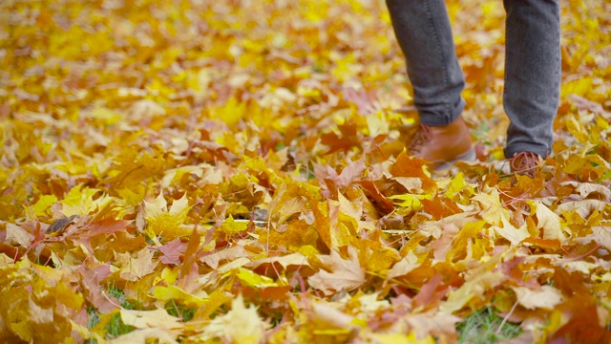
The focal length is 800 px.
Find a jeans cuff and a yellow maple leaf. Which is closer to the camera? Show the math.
Jeans cuff: pixel (442, 115), depth ≈ 217.9 cm
Yellow maple leaf: pixel (166, 218), depth ≈ 184.4 cm
Compare the depths: 184.4 < 217.9
Answer: yellow maple leaf
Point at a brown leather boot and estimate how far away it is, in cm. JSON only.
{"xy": [443, 144], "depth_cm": 217.1}
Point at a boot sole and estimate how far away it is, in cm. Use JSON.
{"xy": [458, 159], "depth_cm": 218.3}
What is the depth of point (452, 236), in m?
1.650
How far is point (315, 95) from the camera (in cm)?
276.1
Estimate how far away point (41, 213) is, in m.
2.010
